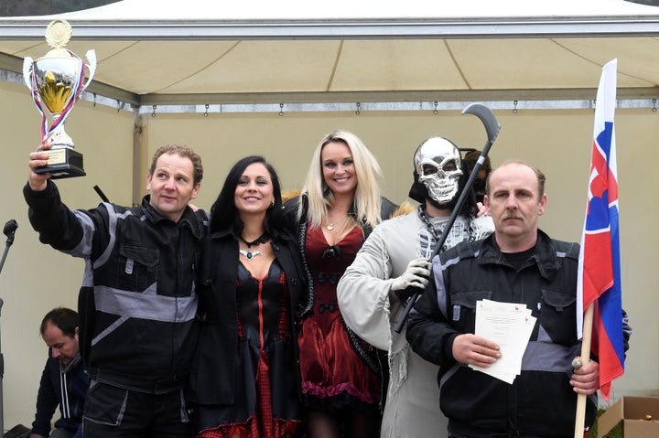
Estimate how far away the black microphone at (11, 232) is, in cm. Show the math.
Edge pixels: (14, 219), (6, 245)
Real span across the view ~ 11.3 cm
Apparent span = sqrt((14 - 6)**2 + (245 - 219)**2) = 27 px
Focal length ~ 820 px
Depth = focal length * real span / apparent span = 820 * 11.3 / 27 = 343.2 cm
